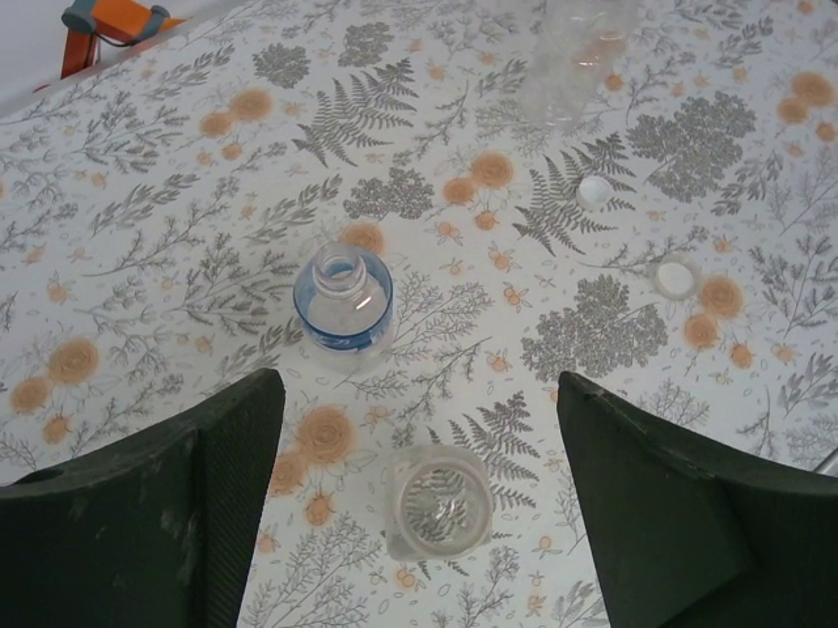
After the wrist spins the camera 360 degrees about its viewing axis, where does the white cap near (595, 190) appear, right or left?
right

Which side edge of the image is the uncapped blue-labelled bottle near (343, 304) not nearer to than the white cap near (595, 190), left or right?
right

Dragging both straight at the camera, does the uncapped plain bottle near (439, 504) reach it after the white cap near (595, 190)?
no

